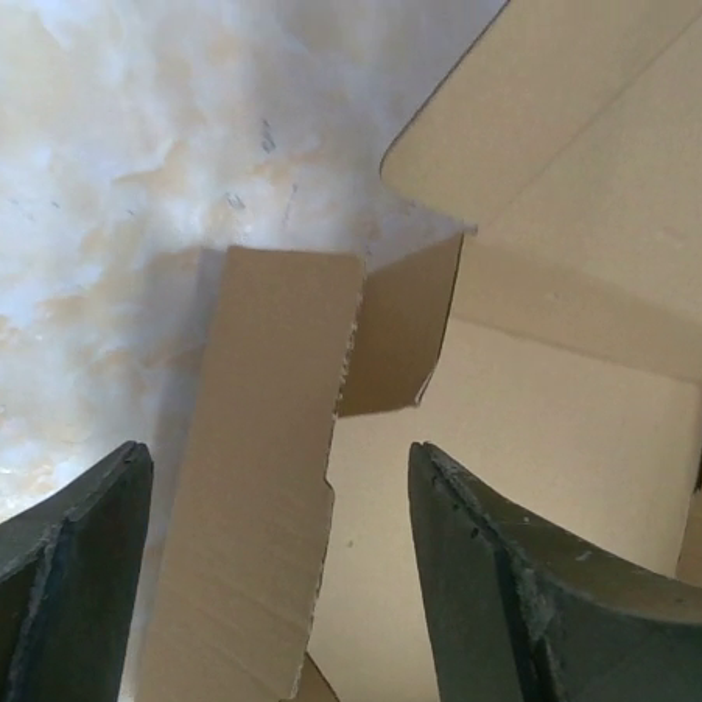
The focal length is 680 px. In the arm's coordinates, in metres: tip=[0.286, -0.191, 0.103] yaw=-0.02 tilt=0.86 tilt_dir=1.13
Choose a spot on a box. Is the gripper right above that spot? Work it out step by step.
Box: at (673, 147)
Spot straight below the gripper: (165, 405)
Gap right in the image ≈ 0.117 m
Gap up in the image ≈ 0.078 m
Image right, in the arm's axes = (cos(yaw), sin(yaw)) = (cos(-0.02), sin(-0.02)) = (1.000, -0.020)
Image up, in the arm's axes = (-sin(yaw), cos(yaw)) = (0.020, 1.000)
Move = gap right · image right + gap up · image up = 0.117 · (1.000, -0.020) + 0.078 · (0.020, 1.000) = (0.119, 0.076) m
Target = tip + move = (0.286, -0.191) + (0.119, 0.076) = (0.405, -0.115) m
Distance to move = √(0.119² + 0.076²) = 0.141 m
Lined up (within 0.02 m)? 0.141 ≥ 0.02, so no
